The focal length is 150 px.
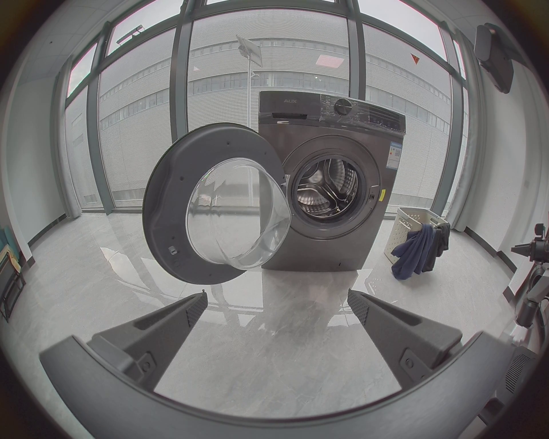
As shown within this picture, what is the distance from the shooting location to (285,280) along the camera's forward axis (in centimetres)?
76.6

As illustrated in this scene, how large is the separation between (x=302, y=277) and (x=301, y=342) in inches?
13.89

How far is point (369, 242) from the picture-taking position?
2.268ft

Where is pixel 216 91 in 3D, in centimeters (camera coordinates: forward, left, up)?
(97.5, 50.0, 110.9)

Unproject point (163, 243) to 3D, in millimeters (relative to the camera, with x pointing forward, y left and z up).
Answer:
(260, 228, -50)

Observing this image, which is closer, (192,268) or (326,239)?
(192,268)

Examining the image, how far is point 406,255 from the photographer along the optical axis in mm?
683

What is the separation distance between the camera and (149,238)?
24.3 cm

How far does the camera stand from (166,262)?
10.85 inches

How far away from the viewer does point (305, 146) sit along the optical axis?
509 millimetres

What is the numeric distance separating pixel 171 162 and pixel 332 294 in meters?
0.825

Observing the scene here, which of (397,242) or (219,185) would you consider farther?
(397,242)

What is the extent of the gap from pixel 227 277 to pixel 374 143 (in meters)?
0.722

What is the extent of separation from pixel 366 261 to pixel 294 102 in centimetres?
99.1

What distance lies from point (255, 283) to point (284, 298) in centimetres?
17.3

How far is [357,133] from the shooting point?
459 mm

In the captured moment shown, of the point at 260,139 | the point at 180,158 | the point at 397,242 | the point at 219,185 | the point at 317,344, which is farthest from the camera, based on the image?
the point at 397,242

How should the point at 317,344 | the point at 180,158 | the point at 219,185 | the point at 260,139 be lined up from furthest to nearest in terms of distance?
the point at 317,344 → the point at 260,139 → the point at 219,185 → the point at 180,158

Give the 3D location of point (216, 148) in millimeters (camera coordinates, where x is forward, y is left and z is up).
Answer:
(287, 124, 152)

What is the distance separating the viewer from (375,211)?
0.607m

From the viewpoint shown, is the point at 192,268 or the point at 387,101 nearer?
the point at 192,268

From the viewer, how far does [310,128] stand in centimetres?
46.9

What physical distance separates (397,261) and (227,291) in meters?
1.006
